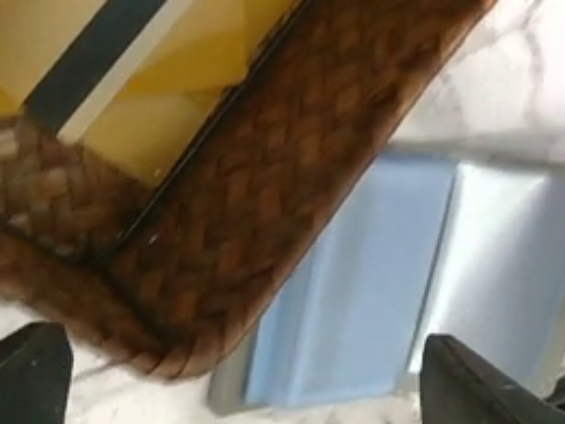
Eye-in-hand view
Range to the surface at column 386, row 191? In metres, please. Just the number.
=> 0.297
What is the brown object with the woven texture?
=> A woven basket or tray
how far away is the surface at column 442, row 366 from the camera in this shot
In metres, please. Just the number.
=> 0.131
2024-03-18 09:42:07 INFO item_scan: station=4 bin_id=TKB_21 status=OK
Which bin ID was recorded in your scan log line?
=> TKB_21
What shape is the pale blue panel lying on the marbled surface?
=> It is roughly rectangular.
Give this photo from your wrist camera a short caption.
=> Brown woven container beside a blue object on marble
